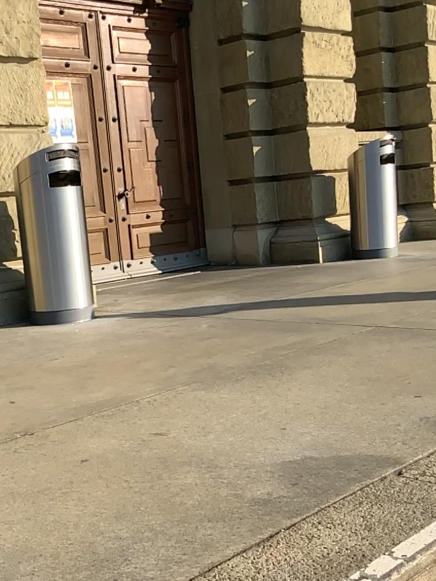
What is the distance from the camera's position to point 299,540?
2.11 m

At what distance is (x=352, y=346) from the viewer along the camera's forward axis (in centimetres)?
450

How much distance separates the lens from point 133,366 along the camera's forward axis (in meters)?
4.19

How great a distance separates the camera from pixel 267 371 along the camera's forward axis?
4.02m

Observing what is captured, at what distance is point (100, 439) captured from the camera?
3.07 m

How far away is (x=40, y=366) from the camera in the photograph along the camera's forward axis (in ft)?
14.0

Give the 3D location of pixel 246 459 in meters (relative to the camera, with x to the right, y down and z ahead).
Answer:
(0.09, 0.55, 2.77)

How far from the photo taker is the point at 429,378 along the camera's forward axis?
12.1 ft

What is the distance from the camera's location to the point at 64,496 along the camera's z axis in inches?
99.8

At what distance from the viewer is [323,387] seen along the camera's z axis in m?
3.67
